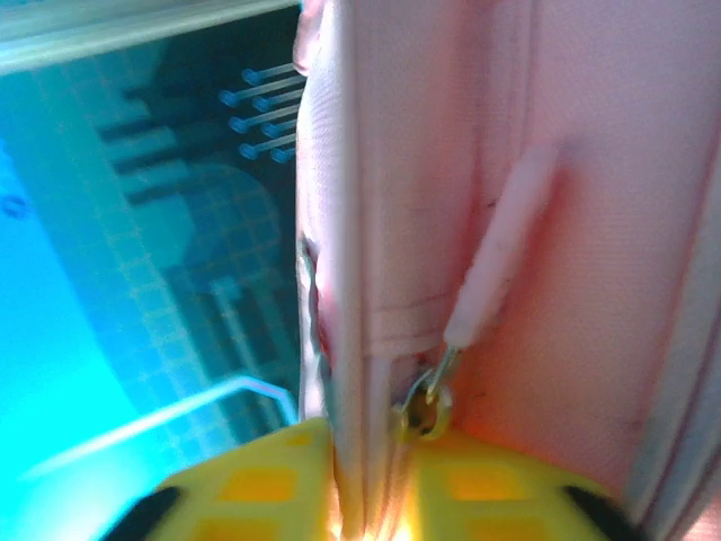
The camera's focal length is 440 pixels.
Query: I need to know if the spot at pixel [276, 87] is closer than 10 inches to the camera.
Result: no
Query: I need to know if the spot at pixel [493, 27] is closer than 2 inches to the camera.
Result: no
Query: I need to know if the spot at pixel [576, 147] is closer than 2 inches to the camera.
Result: no
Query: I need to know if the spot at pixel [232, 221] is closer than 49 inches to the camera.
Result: yes
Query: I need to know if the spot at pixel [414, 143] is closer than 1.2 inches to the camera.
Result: no
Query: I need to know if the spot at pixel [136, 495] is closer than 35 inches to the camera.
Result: yes
